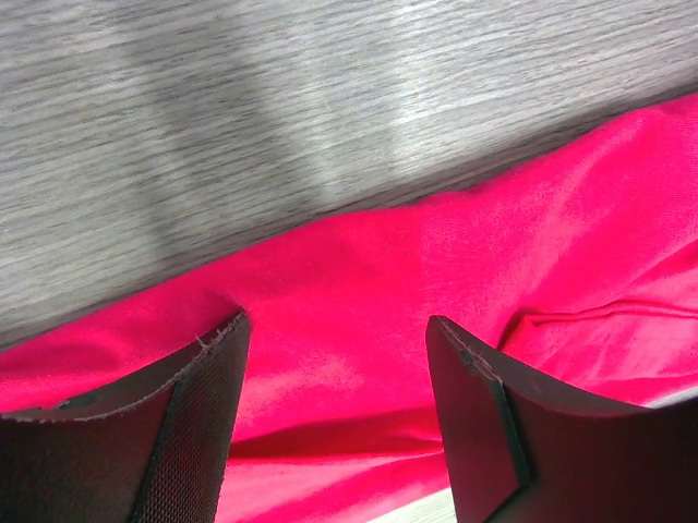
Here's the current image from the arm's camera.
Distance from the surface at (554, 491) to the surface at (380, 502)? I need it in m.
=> around 0.199m
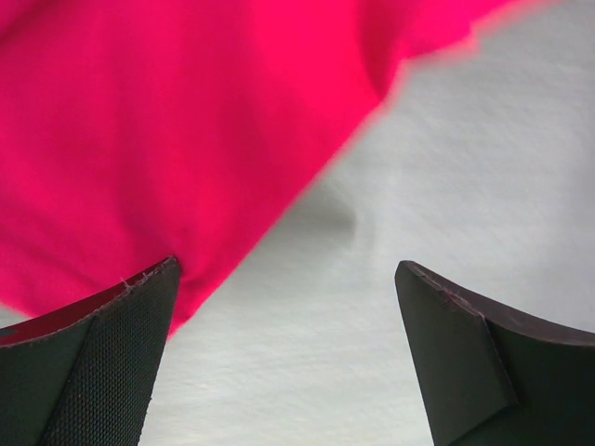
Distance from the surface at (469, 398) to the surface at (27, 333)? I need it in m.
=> around 0.103m
